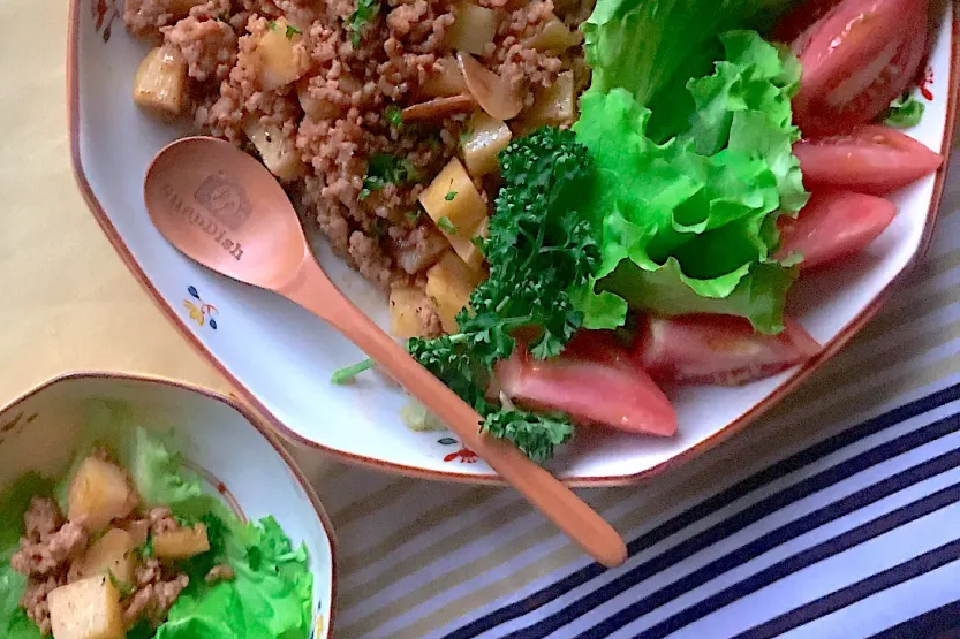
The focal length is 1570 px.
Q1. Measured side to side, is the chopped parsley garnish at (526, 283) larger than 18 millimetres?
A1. yes

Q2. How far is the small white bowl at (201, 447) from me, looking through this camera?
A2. 477 millimetres

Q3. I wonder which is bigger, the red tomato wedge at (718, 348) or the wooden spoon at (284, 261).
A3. the wooden spoon

